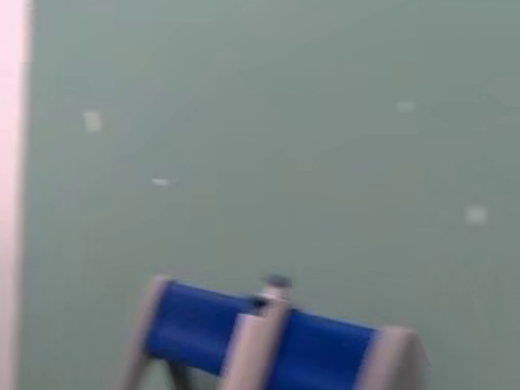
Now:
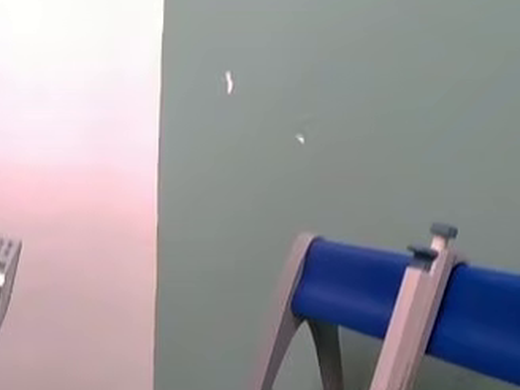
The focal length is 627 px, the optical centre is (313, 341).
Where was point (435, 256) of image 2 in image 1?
[267, 303]
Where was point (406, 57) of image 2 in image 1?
[258, 116]
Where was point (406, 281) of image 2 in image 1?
[240, 325]
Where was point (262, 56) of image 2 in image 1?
[127, 99]
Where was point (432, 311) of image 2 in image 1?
[267, 353]
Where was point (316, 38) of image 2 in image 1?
[178, 89]
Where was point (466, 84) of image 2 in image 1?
[309, 146]
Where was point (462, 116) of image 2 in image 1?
[305, 174]
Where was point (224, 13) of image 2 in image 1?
[91, 54]
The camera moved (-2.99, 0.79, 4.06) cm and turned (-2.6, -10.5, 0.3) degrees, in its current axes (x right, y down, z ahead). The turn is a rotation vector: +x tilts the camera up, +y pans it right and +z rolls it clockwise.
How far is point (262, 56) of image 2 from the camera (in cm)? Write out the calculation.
Match in image 1: (127, 99)
Lens distortion: small
With the camera's turn undone = (127, 99) rotated by (2.6, 10.5, -0.3) degrees = (243, 76)
Shift in y = 76 − 56 = 20 px
Pixels from centre = 76 − 341 = -265 px
Depth = (focal length × move down − pixels from centre × move ahead) / shift = (627 × 0.79 − (-265) × 4.06) / 20 = (495.33 − (-1075.9)) / 20 = 1571.23 / 20 = 78.6 cm
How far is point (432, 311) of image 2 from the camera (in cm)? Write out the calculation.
Match in image 1: (267, 353)
Lens distortion: small
With the camera's turn undone = (267, 353) rotated by (2.6, 10.5, -0.3) degrees = (382, 324)
Shift in x = 382 − 432 = -50 px
Pixels from centre = 382 − 313 = 69 px
Depth = (focal length × move right − pixels from centre × move ahead) / shift = (627 × (-2.99) − 69 × 4.06) / (-50) = (-1874.73 − 280.14) / (-50) = -2154.87 / (-50) = 43.1 cm
